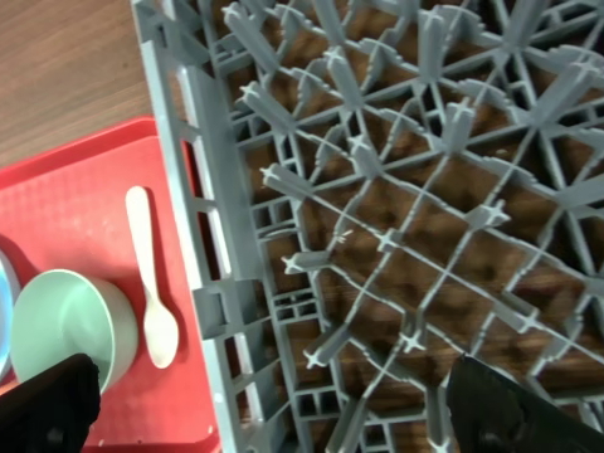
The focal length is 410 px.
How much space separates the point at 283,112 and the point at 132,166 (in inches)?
6.64

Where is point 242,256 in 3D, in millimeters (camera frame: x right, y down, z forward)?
(-43, 21, 288)

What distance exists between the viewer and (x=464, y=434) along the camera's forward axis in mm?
90

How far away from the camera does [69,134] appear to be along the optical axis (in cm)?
39.8

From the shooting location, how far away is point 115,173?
1.233 ft

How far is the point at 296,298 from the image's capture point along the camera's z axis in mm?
309

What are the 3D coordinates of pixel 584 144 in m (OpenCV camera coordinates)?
(0.174, -0.051, 0.264)

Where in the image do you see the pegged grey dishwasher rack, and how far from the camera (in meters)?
(402, 189), 0.300 meters

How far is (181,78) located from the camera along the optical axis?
0.279 m

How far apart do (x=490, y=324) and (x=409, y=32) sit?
0.212 metres

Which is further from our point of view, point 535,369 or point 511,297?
point 535,369

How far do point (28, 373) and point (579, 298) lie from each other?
1.434 ft

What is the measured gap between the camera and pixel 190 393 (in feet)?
1.112

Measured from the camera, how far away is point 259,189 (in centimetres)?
33.0

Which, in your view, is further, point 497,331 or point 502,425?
point 497,331

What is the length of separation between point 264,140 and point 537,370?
24.3 cm

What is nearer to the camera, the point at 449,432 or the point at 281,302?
the point at 449,432

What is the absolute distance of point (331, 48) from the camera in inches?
12.26
